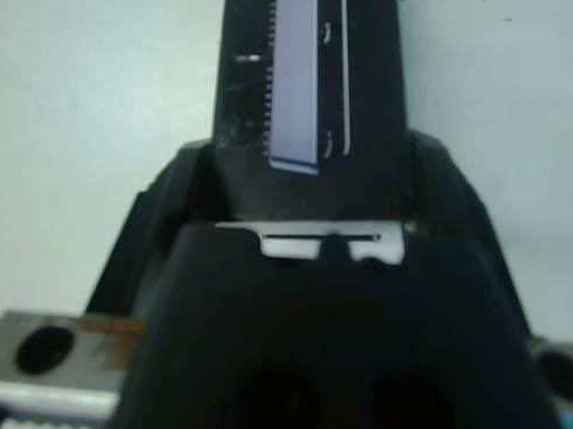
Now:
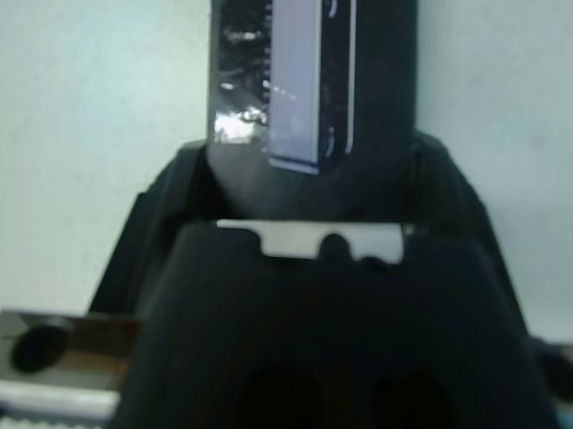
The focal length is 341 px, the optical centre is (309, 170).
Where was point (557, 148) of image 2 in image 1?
[516, 203]
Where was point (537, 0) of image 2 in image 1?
[490, 93]
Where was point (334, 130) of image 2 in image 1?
moved
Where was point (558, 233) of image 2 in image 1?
[524, 270]
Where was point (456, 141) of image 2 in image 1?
hidden
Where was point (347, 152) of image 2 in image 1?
moved
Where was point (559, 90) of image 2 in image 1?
[513, 159]
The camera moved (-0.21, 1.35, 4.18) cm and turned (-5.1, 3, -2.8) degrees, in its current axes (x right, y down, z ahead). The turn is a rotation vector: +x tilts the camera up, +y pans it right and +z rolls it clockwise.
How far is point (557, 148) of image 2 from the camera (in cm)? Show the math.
In image 1: (516, 203)
Lens distortion: small
Corrected for the turn = (516, 203) rotated by (5.1, -3, 2.8) degrees = (490, 181)
Disparity in x = 490 - 557 = -67 px
Pixels from centre = 490 - 309 = 181 px
Depth = (focal length * move right - pixels from centre * move ahead) / disparity = (341 * (-0.21) - 181 * 4.18) / (-67) = (-71.61 - 756.58) / (-67) = -828.19 / (-67) = 12.4 cm
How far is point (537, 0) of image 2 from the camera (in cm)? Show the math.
In image 1: (490, 93)
Lens distortion: small
Corrected for the turn = (490, 93) rotated by (5.1, -3, 2.8) degrees = (476, 71)
Disparity in y = 71 - 0 = 71 px
Pixels from centre = 71 - 170 = -99 px
Depth = (focal length * move down - pixels from centre * move ahead) / disparity = (341 * 1.35 - (-99) * 4.18) / 71 = (460.35 - (-413.82)) / 71 = 874.17 / 71 = 12.3 cm
